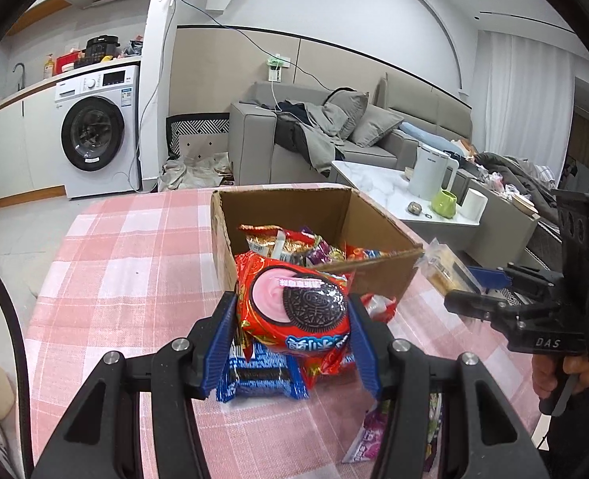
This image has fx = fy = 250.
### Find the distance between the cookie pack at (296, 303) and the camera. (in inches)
4.5

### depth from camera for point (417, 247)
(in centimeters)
25.1

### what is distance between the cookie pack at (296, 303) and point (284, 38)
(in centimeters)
232.3

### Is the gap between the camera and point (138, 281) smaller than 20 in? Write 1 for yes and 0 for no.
1

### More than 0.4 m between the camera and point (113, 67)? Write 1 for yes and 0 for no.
1

